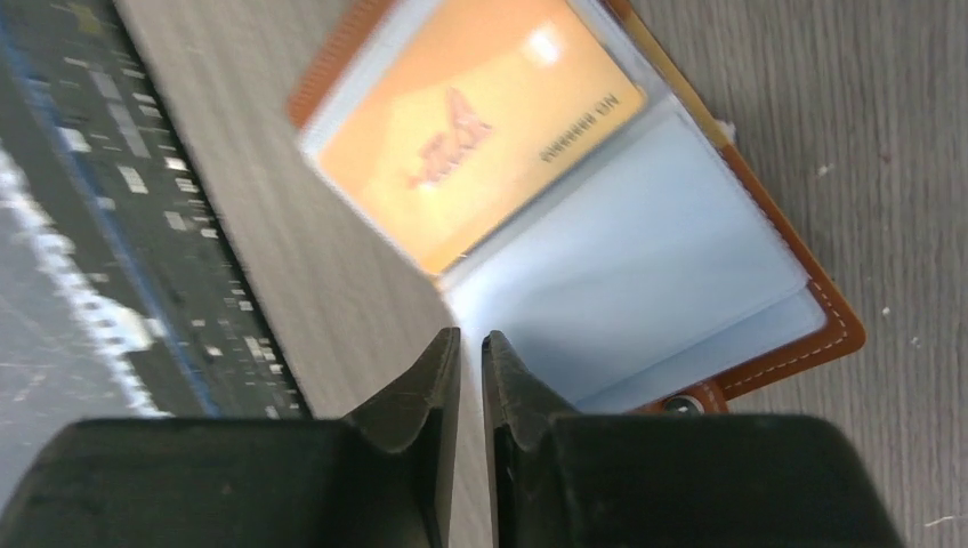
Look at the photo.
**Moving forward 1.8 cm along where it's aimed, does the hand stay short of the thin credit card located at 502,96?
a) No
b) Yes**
b

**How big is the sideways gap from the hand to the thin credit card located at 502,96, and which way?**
1.0 cm right

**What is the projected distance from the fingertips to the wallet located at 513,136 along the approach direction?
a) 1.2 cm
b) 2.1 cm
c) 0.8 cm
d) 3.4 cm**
d

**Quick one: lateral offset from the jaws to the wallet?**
1.3 cm right

